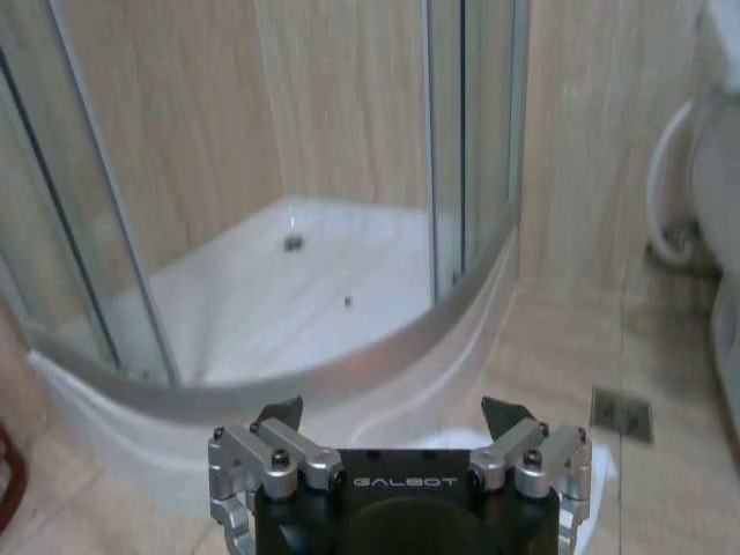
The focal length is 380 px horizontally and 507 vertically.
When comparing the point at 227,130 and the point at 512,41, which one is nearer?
the point at 512,41

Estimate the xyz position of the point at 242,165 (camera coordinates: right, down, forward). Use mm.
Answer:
(-445, -300, 1268)

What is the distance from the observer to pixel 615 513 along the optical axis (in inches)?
22.80

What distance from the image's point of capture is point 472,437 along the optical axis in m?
0.632

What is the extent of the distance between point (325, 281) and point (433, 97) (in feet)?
1.727

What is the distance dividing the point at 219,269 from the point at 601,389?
999mm

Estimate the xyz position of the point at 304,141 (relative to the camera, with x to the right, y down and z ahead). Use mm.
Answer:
(-241, -370, 1301)

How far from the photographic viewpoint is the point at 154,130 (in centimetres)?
101.1

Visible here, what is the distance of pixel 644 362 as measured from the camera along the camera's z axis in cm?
79.7

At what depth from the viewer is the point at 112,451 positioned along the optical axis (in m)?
0.713

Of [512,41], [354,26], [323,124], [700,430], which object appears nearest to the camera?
[700,430]

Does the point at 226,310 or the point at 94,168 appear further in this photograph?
the point at 226,310

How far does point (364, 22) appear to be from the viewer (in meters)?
1.057

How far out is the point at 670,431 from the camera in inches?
26.44

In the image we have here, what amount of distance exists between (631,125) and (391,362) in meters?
0.692

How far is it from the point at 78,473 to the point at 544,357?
993mm

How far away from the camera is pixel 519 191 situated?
100.7 cm

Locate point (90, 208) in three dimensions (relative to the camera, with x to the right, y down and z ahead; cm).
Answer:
(-42.6, -8.6, 56.3)

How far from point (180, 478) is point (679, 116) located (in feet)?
3.129

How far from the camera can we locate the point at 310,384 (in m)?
0.609

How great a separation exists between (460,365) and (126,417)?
2.014 feet

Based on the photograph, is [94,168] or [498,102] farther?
[498,102]

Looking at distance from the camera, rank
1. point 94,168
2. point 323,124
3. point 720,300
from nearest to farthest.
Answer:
point 94,168
point 720,300
point 323,124
